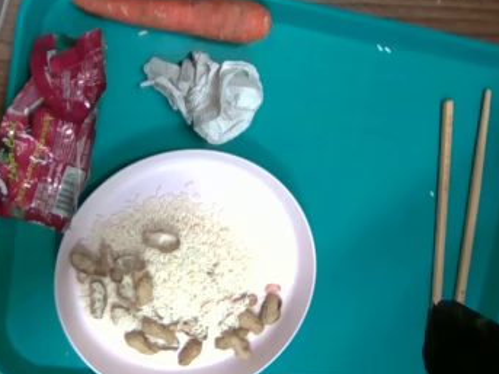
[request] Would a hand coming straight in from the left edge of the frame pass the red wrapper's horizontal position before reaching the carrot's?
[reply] yes
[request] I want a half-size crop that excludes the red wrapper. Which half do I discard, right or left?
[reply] left
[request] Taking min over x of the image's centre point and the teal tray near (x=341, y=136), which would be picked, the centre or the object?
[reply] the centre
